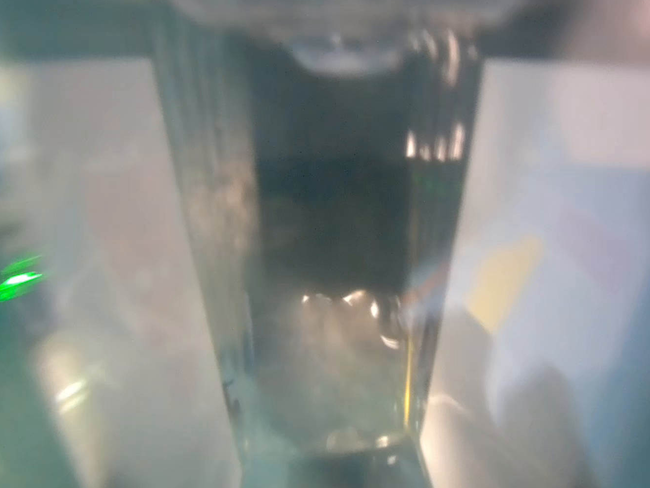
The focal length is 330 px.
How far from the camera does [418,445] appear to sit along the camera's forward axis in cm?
11.9

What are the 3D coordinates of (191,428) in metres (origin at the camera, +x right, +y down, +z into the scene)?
(-0.048, 0.061, 0.128)

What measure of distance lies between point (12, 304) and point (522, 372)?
16.0cm

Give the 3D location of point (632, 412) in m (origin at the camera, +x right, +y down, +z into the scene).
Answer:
(0.103, 0.052, 0.110)

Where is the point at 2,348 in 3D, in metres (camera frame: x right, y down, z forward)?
(-0.104, 0.031, 0.116)

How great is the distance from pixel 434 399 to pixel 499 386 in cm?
2.2

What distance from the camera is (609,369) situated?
0.103 metres

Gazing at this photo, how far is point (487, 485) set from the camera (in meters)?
0.083

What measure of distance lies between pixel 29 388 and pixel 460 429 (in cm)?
14.8

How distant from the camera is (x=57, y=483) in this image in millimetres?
146

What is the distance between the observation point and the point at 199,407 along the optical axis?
124 mm

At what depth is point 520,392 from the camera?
0.361 ft

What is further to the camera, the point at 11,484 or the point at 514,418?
the point at 11,484

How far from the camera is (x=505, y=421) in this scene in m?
0.116

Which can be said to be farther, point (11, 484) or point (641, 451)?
point (11, 484)

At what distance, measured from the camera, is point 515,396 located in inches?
4.37

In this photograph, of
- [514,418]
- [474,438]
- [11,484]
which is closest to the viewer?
[474,438]

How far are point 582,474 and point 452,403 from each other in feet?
0.195

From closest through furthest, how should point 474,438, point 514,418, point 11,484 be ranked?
point 474,438
point 514,418
point 11,484

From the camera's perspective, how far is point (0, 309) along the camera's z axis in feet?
0.357
